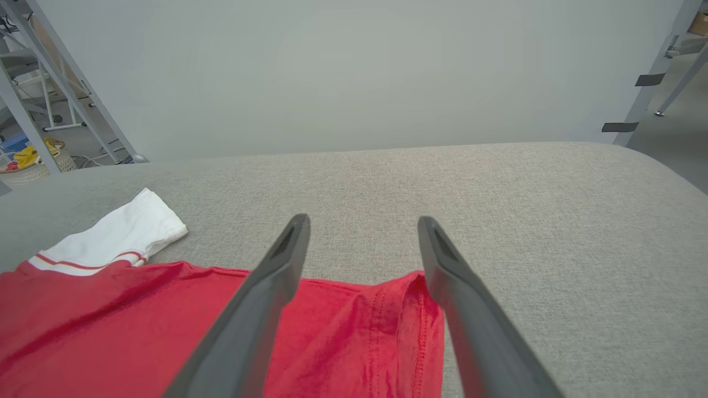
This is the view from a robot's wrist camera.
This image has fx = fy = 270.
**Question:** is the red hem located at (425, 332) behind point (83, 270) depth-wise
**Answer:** No.

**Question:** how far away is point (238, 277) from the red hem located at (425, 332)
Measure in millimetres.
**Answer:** 158 millimetres.

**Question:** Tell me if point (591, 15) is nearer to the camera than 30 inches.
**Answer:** Yes.

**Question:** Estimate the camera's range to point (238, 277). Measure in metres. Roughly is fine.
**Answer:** 0.23 metres.

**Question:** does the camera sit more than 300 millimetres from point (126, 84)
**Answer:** Yes.

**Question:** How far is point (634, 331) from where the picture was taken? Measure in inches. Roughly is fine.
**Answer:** 7 inches.

